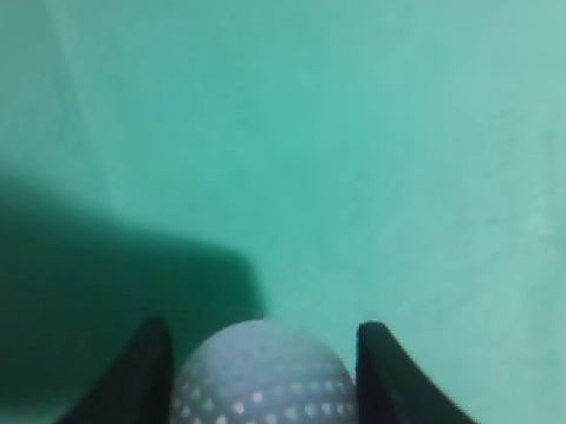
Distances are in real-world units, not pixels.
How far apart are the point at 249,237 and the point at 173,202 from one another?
0.021 m

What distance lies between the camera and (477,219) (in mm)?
154

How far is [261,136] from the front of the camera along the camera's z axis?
5.74 inches

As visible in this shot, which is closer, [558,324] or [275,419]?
[275,419]

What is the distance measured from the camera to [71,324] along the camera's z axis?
0.147 meters

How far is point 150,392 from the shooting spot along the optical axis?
90mm

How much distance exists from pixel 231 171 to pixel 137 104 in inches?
1.12

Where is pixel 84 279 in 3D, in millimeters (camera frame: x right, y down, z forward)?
(-50, 17, 146)

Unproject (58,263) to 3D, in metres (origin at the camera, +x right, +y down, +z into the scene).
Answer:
(-0.057, 0.013, 0.145)

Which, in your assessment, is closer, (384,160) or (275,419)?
(275,419)

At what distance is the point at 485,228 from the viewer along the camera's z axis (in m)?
0.155

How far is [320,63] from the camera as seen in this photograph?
14.5cm

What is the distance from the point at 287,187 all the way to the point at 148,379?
0.069m

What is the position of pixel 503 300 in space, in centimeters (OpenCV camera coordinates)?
(5.9, 2.4, 15.8)

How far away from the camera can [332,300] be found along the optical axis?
0.153 metres

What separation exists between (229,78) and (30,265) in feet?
0.225

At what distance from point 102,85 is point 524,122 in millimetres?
107

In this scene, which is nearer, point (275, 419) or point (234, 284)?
point (275, 419)

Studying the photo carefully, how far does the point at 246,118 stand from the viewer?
14.5 cm

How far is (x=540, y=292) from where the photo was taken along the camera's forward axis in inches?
6.23

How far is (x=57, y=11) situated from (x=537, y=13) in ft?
0.392
